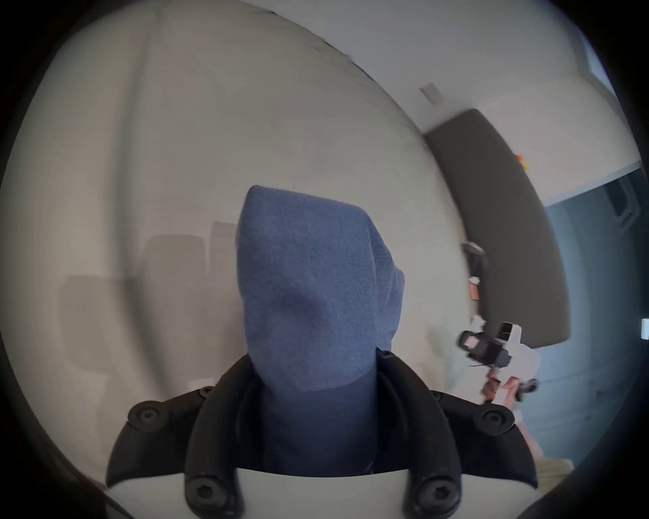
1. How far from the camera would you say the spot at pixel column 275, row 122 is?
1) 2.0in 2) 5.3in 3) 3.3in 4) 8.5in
4
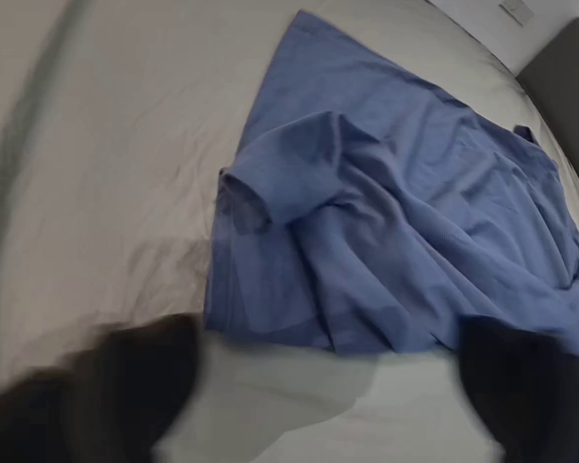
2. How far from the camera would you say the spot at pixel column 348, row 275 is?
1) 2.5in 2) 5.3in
2
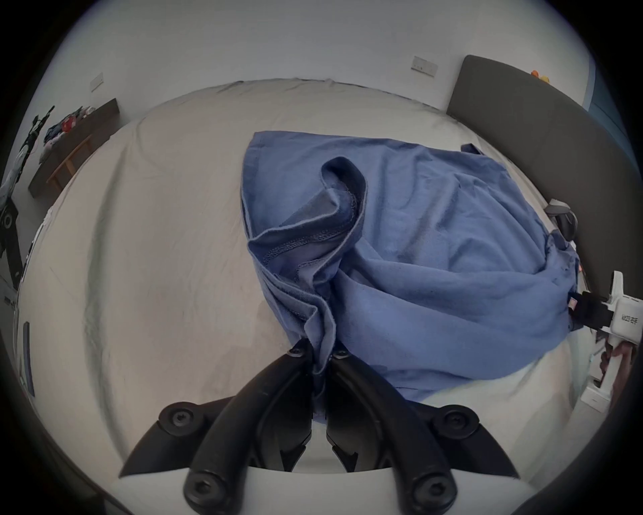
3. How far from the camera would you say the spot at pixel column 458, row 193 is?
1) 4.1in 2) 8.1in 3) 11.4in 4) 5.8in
2
